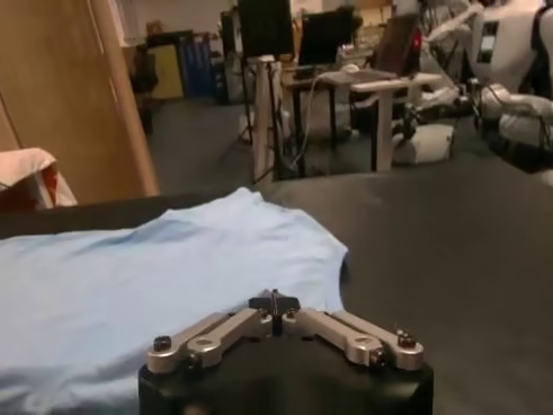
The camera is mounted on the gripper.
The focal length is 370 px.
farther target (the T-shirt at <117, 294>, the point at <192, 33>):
point at <192, 33>
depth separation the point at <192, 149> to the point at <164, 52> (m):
2.1
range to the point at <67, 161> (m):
1.8
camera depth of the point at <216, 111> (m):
5.6
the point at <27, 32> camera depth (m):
1.6
